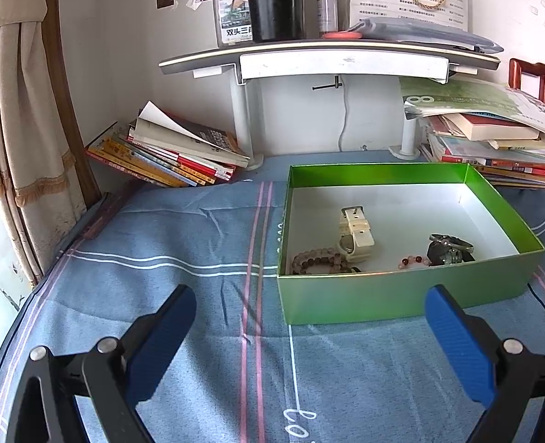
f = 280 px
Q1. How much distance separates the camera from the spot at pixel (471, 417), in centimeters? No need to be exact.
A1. Roughly 15 cm.

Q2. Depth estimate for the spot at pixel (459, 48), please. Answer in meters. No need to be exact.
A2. Around 0.25 m.

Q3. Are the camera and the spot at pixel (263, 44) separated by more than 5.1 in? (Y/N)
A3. Y

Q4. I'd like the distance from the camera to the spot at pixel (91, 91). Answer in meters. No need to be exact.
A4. Approximately 0.46 m.

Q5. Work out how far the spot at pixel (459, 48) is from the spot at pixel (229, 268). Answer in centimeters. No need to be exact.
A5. Just about 41 cm.

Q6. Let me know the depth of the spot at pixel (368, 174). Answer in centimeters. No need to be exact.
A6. About 38 cm from the camera.

